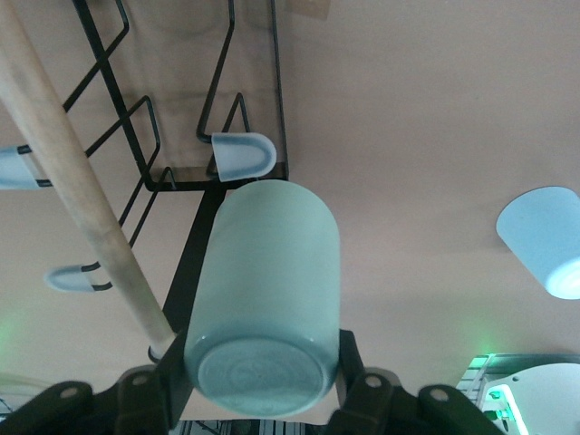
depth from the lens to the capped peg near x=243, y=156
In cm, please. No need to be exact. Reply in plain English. The distance between the lens and the capped peg near x=243, y=156 is 14cm.
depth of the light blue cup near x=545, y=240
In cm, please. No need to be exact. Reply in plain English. The distance between the lens and the light blue cup near x=545, y=240 is 30cm.
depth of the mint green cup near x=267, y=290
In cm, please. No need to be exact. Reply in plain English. The distance between the lens and the mint green cup near x=267, y=290 is 13cm.
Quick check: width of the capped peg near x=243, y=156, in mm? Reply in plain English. The true width of the capped peg near x=243, y=156 is 24mm.
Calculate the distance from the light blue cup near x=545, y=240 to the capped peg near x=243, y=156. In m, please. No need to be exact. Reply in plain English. The real-world distance between the light blue cup near x=545, y=240 and the capped peg near x=243, y=156 is approximately 0.29m.
